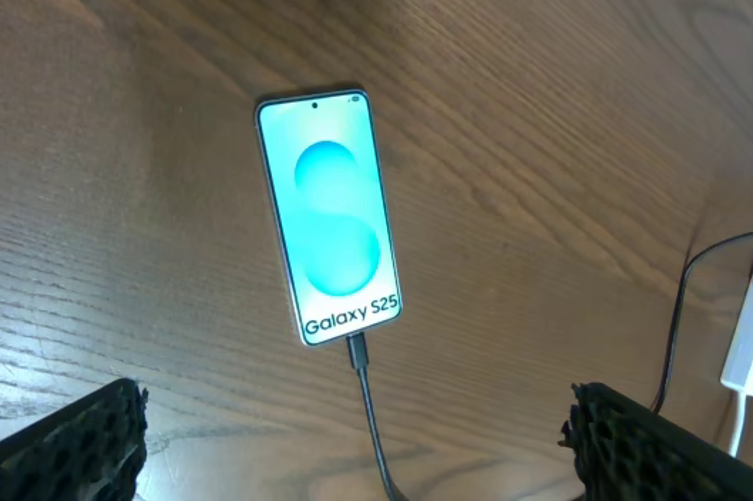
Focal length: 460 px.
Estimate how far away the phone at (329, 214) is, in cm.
27.6
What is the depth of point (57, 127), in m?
0.219
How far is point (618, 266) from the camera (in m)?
0.409
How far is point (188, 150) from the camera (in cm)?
24.5
